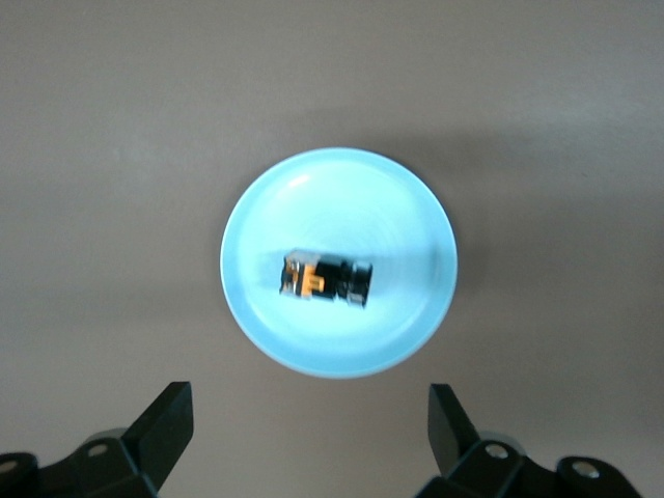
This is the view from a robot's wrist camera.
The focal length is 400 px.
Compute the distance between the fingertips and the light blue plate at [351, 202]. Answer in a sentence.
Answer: From the end effector fingertips to the light blue plate it is 7.2 in.
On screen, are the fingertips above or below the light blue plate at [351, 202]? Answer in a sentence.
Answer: In the picture, the fingertips are below the light blue plate at [351, 202].
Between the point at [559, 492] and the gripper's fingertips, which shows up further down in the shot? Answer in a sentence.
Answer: In the shot, the point at [559, 492] appears further down.
